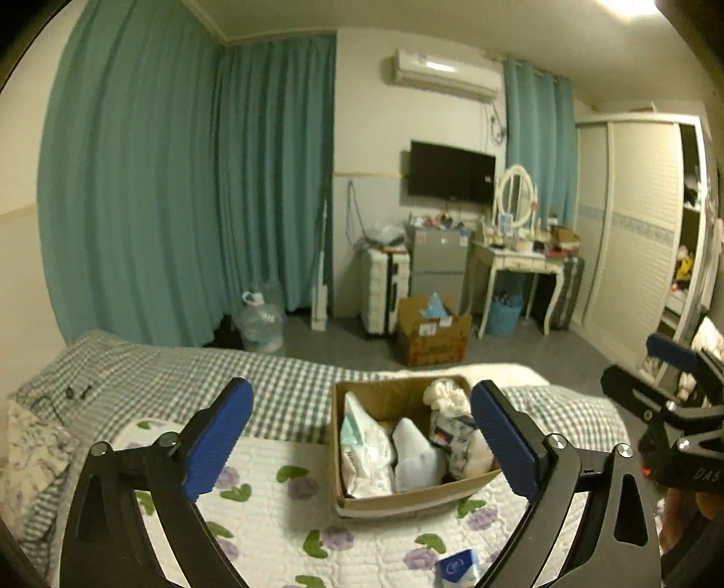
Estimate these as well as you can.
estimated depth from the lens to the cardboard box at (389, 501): 0.8 feet
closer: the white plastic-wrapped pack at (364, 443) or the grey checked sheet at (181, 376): The white plastic-wrapped pack
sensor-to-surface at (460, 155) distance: 5.8 feet
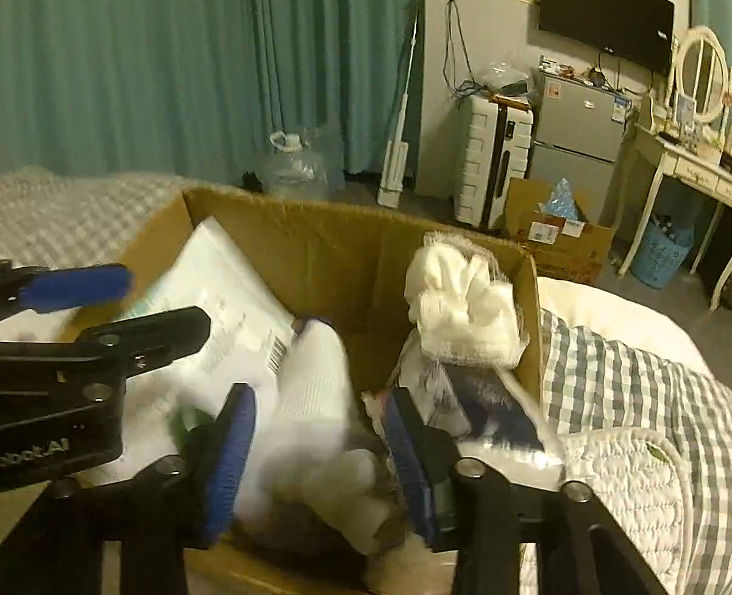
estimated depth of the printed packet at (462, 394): 0.4 feet
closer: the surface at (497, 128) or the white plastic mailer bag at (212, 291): The white plastic mailer bag at (212, 291)
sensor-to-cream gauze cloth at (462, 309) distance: 0.5 feet
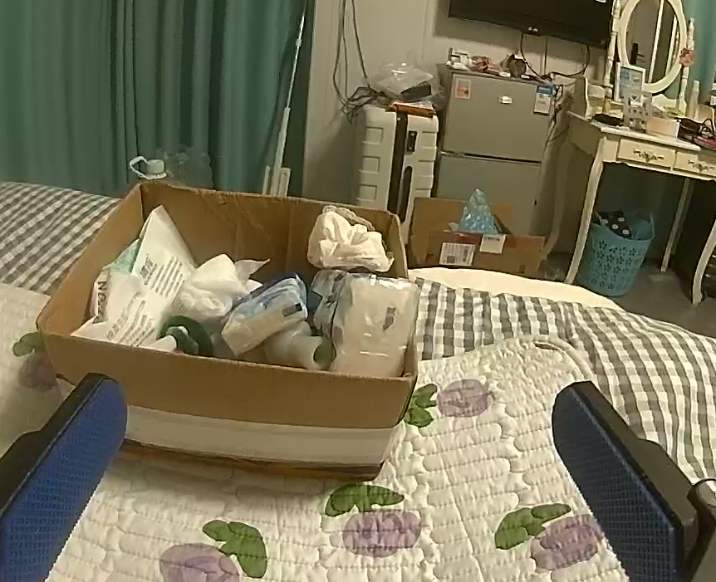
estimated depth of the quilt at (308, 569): 0.9 feet
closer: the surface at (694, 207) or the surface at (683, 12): The surface at (683, 12)
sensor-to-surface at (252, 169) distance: 7.1 feet
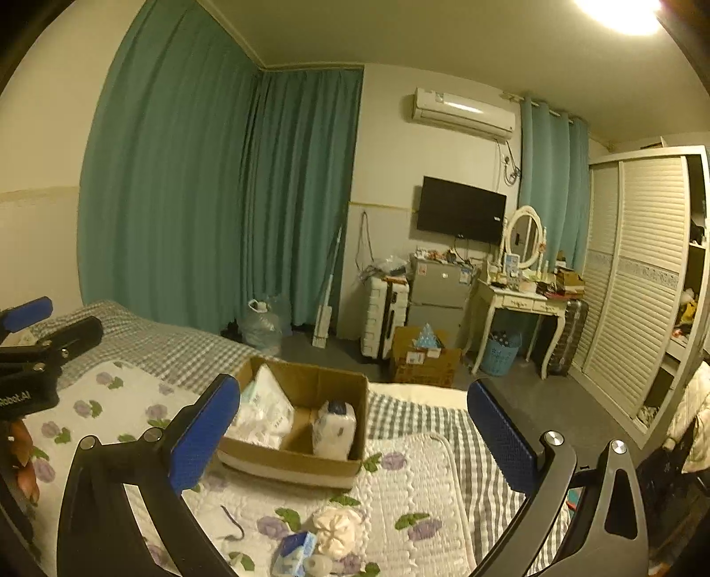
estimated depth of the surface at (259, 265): 7.2 feet
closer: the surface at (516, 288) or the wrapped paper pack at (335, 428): The wrapped paper pack at (335, 428)
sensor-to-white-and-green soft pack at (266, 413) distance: 1.3 feet
